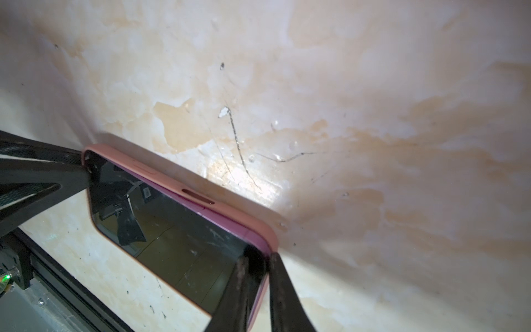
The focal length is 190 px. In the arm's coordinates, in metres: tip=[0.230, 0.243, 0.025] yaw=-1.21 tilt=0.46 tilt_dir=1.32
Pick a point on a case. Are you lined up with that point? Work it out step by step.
Case: at (270, 232)
Spot straight below the gripper: (257, 259)
Offset right in the image ≈ 0.004 m
Offset up in the image ≈ 0.010 m
Image right, in the arm's axes = (cos(yaw), sin(yaw)) = (cos(-1.21), sin(-1.21)) = (0.353, -0.936)
Image up, in the arm's axes = (-sin(yaw), cos(yaw)) = (0.936, 0.353)
Move = offset right × image right + offset up × image up = 0.004 × (0.353, -0.936) + 0.010 × (0.936, 0.353) = (0.011, 0.000) m
New position = tip + move = (0.230, 0.243) + (0.011, 0.000) = (0.241, 0.243) m
Distance to move = √(0.011² + 0.000²) = 0.011 m
Lined up (within 0.02 m)? 0.011 < 0.02, so yes
